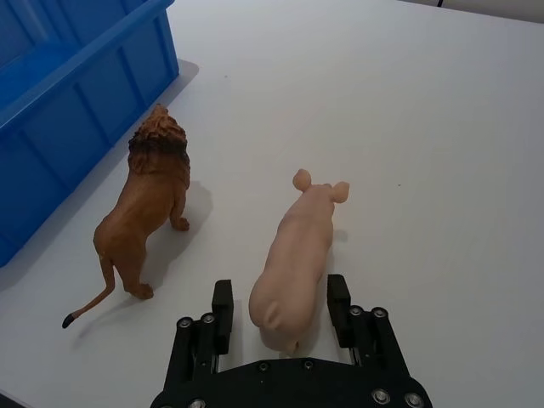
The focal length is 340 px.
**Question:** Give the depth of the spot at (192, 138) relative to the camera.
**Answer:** approximately 26.6 cm

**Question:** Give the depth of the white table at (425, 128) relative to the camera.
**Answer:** approximately 27.1 cm

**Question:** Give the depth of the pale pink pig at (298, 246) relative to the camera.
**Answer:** approximately 16.7 cm

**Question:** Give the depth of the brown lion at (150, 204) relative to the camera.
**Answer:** approximately 17.2 cm

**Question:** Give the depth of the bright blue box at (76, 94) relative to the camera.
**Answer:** approximately 21.0 cm

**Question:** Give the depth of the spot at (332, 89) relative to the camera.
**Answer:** approximately 30.2 cm

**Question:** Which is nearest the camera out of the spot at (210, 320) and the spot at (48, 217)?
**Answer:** the spot at (210, 320)

